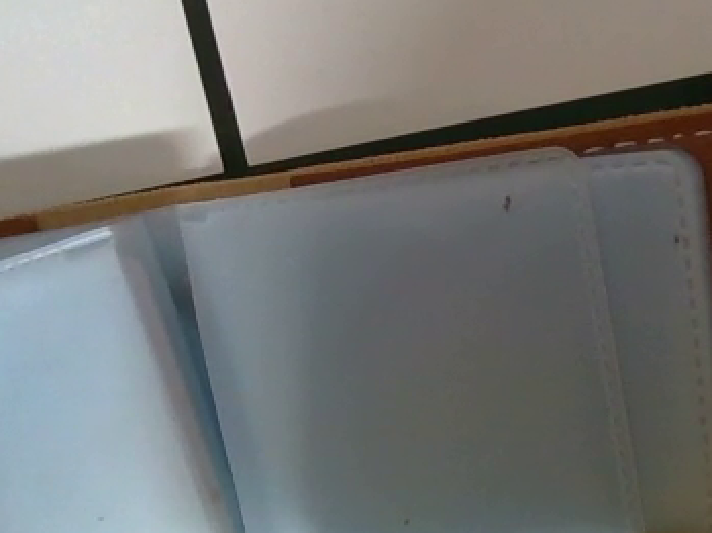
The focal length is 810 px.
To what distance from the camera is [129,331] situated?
4.20 inches

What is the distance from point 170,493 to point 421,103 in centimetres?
6.1

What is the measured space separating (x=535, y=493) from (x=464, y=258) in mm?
28

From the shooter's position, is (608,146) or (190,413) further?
(190,413)

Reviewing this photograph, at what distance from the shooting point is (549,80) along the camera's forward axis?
0.087 meters

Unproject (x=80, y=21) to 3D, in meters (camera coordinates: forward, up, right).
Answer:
(0.116, 0.034, -0.038)

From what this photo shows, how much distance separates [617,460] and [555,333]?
0.051ft

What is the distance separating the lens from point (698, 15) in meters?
0.078

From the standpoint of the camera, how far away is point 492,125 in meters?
0.091

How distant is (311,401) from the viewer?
0.322ft

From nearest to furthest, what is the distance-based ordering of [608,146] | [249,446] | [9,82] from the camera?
[608,146], [249,446], [9,82]

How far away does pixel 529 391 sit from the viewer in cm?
8.6

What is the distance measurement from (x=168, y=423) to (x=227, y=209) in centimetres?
3.0

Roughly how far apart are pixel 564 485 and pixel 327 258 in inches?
1.45

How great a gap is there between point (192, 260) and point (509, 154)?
0.042m

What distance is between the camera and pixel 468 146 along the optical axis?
0.092 meters

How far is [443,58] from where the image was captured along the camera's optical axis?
9.2cm

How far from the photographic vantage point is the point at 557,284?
3.22 inches

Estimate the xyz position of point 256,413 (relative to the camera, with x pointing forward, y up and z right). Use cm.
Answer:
(10.3, -1.9, -1.2)

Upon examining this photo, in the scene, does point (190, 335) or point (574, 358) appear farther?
point (190, 335)

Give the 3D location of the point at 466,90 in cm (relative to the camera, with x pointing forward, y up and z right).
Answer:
(9.1, 2.0, 1.3)

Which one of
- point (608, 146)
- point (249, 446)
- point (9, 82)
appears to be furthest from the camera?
point (9, 82)

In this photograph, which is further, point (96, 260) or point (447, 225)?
point (96, 260)
